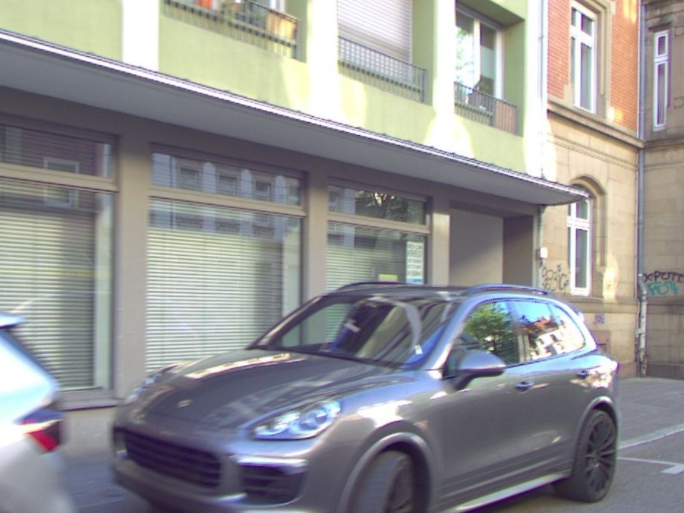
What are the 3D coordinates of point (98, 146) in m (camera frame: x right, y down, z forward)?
(-2.54, -1.12, 7.67)

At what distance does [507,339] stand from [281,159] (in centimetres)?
423

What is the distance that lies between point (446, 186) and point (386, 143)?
289 cm

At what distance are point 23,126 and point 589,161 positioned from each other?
41.1 ft

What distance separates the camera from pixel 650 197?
18628 millimetres

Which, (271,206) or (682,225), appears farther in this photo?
(682,225)

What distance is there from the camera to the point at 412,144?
31.5 ft

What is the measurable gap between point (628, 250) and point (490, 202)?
6.04m

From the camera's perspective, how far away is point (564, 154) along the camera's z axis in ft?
51.0

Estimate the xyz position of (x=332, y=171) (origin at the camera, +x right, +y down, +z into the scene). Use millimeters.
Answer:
(-156, -1044, 9965)

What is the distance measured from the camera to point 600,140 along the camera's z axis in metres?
16.9

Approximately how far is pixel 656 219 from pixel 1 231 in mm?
15464

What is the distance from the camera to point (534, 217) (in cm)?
1451

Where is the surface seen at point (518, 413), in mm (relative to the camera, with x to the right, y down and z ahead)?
(1174, 1039, 5421)

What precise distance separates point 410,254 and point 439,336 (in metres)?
6.29

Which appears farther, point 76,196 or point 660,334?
point 660,334

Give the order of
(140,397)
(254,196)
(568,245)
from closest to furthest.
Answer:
(140,397) → (254,196) → (568,245)

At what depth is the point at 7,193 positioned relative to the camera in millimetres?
6850

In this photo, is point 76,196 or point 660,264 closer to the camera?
point 76,196

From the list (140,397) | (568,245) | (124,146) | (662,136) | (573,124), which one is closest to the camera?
(140,397)

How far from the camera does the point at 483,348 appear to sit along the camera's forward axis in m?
5.00

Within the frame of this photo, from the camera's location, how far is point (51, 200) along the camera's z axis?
725 centimetres

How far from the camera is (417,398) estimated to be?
450 cm
